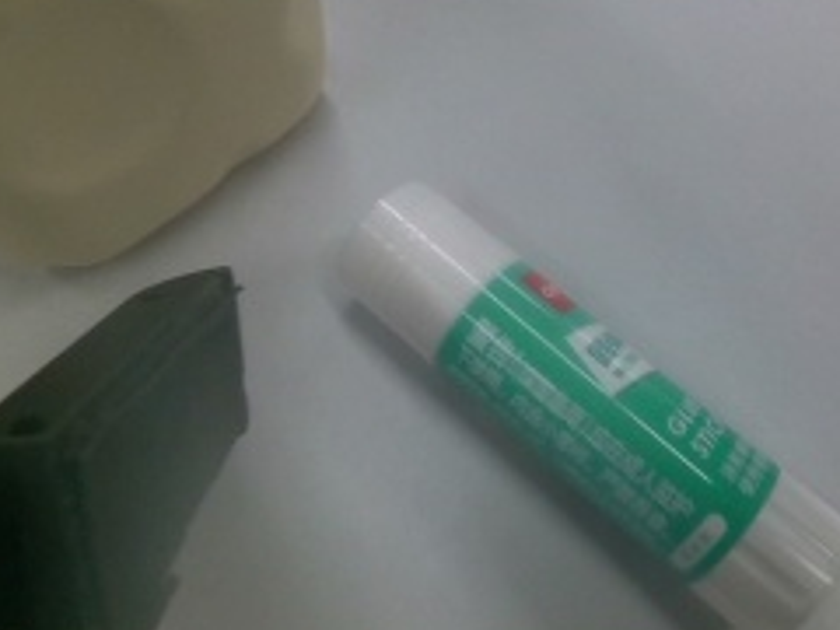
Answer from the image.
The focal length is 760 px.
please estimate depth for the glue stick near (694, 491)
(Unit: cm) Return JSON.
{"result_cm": 11.7}
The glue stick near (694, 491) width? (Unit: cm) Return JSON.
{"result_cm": 2.3}
